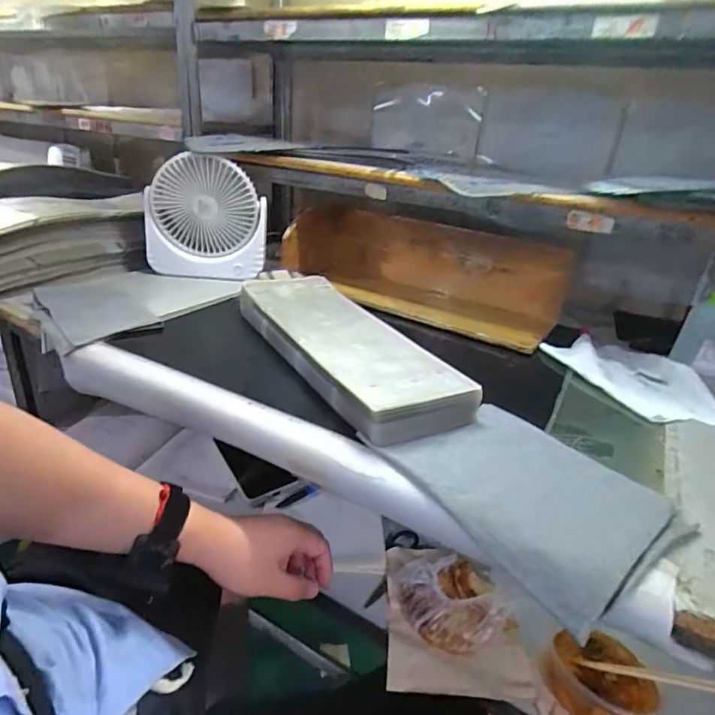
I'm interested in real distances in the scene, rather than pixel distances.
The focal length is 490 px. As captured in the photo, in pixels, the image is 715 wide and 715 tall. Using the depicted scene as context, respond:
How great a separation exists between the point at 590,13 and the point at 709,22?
120 millimetres

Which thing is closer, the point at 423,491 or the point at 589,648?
the point at 423,491

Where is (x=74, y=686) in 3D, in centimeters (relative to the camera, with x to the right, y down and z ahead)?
(-17.9, 20.8, 31.2)

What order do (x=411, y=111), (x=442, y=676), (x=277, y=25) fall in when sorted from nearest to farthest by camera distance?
(x=442, y=676) < (x=277, y=25) < (x=411, y=111)

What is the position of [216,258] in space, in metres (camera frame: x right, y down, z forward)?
(-0.247, -0.173, 0.863)

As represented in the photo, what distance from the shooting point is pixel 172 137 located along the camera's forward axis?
0.941 metres

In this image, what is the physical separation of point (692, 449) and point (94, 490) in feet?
1.814

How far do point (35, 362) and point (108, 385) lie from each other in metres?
0.245

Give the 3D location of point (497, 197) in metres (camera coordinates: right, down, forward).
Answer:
(0.186, -0.212, 0.651)

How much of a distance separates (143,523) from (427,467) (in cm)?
23.6

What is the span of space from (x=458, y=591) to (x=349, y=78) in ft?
3.272

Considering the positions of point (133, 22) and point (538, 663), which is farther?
point (133, 22)

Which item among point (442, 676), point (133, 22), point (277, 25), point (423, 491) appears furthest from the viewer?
point (133, 22)

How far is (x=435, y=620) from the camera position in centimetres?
48.5

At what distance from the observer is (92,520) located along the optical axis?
38.8 centimetres

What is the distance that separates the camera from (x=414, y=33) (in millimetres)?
658

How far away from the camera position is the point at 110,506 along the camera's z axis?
1.275 feet

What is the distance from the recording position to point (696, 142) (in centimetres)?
75.7

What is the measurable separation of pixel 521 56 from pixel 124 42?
1.012 meters

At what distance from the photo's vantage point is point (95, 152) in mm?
1337

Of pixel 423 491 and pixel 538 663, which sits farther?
pixel 538 663

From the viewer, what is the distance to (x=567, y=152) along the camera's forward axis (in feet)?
2.922

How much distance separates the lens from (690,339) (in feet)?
1.970
